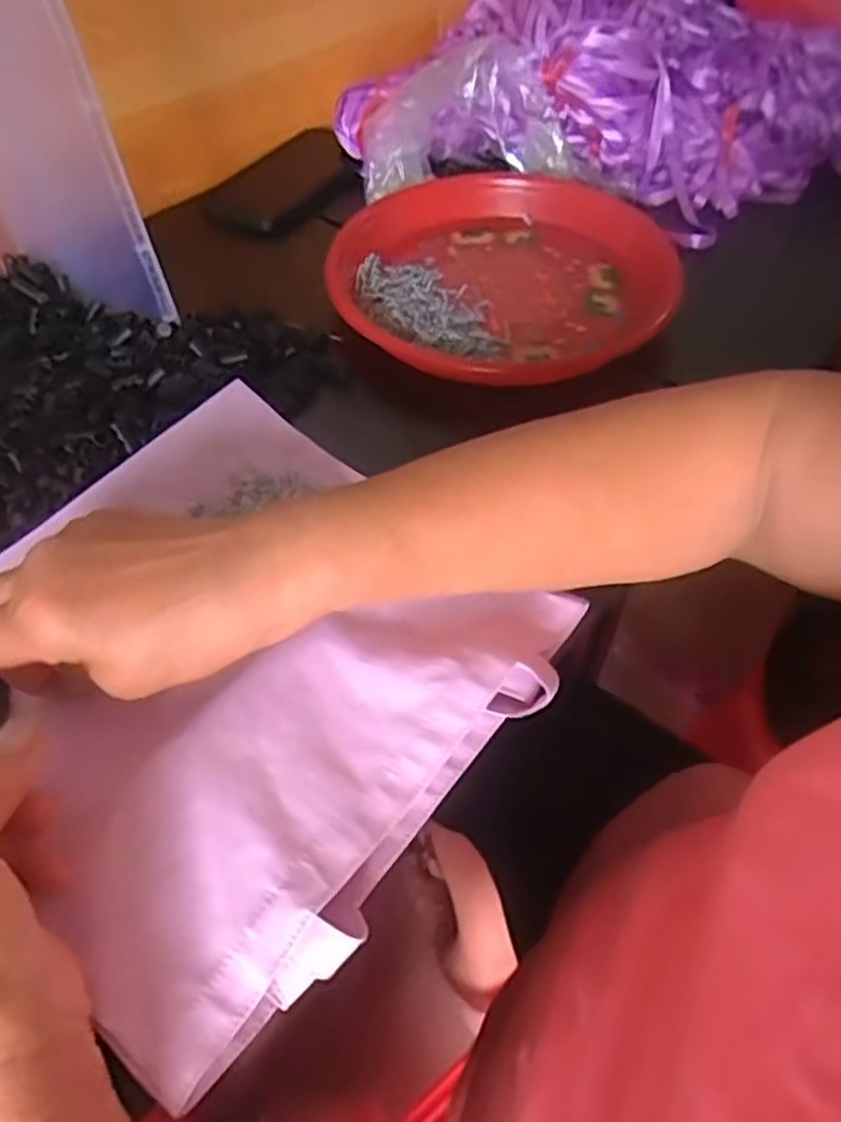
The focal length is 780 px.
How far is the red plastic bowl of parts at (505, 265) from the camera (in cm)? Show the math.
Edges: (325, 267), (682, 295)
True size ≈ 26.0 cm
Size in the image = √((682 − 325)² + (295 − 267)²) = 358 px
Depth = focal length × true size ÷ size in the image = 780 × 26.0 ÷ 358 = 56.6 cm
